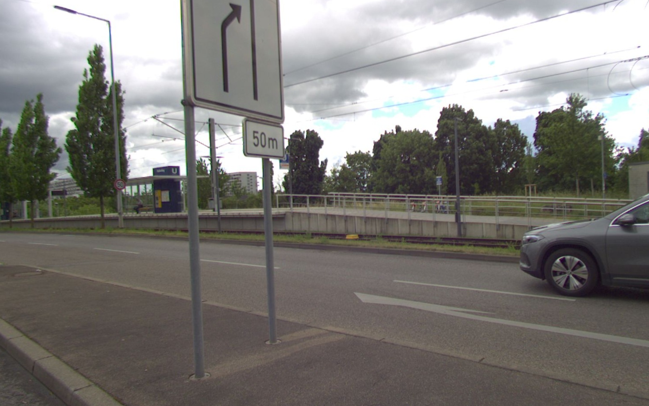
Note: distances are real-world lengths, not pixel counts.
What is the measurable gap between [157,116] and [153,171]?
30.6ft

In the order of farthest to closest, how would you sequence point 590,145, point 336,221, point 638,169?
point 590,145, point 638,169, point 336,221

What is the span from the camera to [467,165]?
138 feet

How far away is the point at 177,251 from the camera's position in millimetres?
14567

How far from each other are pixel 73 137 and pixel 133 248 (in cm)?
1391

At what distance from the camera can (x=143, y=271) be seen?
10440 millimetres

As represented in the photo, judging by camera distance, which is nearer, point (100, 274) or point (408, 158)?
point (100, 274)

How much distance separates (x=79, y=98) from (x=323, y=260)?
21947 mm

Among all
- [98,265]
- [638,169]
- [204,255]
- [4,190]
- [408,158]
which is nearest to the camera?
[98,265]

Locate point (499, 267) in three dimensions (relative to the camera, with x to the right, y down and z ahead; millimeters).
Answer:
(3760, 1340, 9340)

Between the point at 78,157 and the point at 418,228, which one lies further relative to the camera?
the point at 78,157

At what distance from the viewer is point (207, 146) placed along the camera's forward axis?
3125 centimetres

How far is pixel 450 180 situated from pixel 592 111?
52.7 ft

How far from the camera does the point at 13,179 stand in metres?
33.0

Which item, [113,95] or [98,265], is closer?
[98,265]

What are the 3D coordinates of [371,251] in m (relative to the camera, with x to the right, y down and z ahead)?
(1.33, 1.32, 12.36)

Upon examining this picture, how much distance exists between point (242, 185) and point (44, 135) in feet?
71.0

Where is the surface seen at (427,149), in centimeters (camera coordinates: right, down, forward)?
(1052, -524, 4454)

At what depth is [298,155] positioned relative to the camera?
5778cm

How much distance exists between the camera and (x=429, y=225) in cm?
1870

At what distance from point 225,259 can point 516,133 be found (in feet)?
136

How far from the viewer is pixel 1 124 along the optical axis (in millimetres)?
41508

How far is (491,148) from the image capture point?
4318cm
